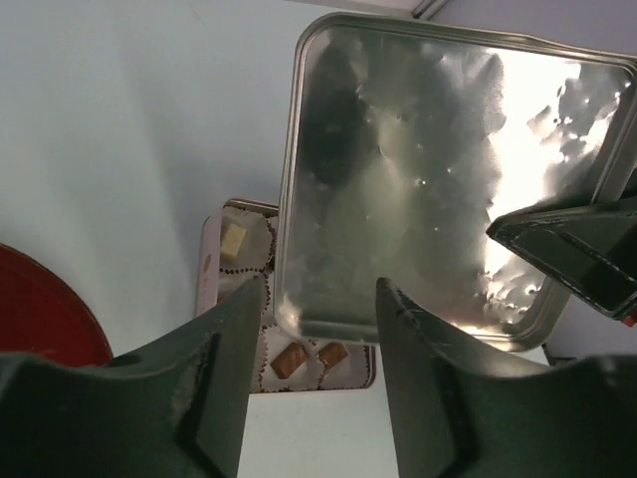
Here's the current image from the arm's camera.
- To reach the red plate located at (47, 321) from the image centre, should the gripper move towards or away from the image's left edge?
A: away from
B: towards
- B
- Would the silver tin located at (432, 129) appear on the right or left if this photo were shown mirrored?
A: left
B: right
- A
